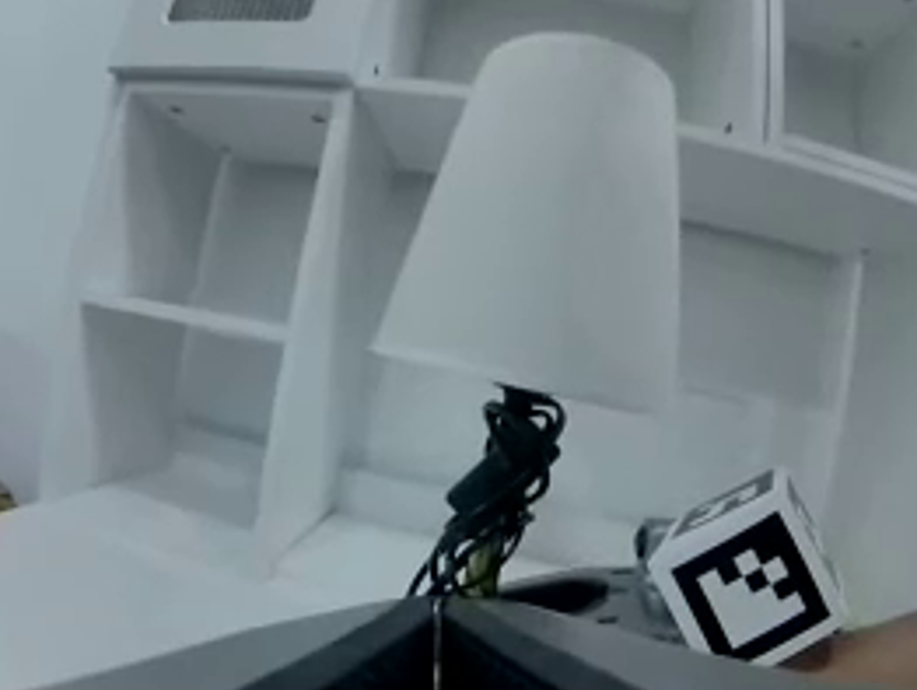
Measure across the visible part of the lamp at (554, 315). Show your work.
Real span ≈ 13.3 cm
Endpoints: (386, 315), (677, 315)
Span in pixels = 677 - 386 = 291 px
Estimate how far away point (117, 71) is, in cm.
51.0
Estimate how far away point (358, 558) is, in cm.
58.6
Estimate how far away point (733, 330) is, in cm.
67.1
